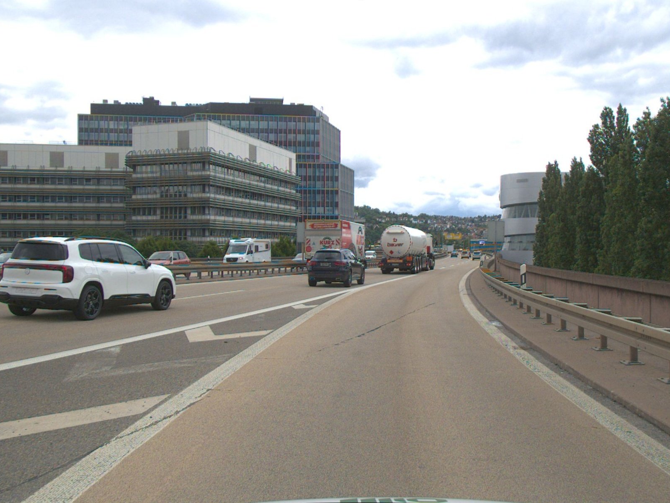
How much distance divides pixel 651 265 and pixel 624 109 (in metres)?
32.7

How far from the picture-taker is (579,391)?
7924mm

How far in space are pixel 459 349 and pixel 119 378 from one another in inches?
217

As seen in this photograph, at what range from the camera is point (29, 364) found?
358 inches

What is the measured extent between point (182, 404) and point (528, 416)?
344 cm

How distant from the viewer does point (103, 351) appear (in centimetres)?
1026

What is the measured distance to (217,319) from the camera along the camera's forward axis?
15.4 metres

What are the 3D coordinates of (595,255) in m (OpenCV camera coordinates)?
(29.04, 0.48, 74.41)

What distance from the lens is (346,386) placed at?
793cm

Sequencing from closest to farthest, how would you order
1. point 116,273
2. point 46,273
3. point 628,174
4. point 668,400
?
point 668,400
point 46,273
point 116,273
point 628,174

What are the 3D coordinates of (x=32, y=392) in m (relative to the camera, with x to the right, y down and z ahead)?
(-3.24, 1.43, 7.37)

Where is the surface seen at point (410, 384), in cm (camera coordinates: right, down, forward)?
(91, 153, 813)

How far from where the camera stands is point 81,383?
304 inches

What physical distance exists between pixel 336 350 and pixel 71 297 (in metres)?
6.06

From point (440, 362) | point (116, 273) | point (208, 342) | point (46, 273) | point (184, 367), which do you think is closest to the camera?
point (184, 367)

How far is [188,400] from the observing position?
7.00 metres

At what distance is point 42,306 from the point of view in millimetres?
13122

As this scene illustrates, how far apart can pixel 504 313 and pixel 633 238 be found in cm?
4207

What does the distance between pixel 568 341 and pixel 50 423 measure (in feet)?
28.2

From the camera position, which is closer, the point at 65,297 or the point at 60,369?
the point at 60,369

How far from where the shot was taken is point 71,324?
44.9ft

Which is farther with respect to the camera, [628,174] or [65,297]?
[628,174]

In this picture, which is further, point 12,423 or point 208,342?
point 208,342
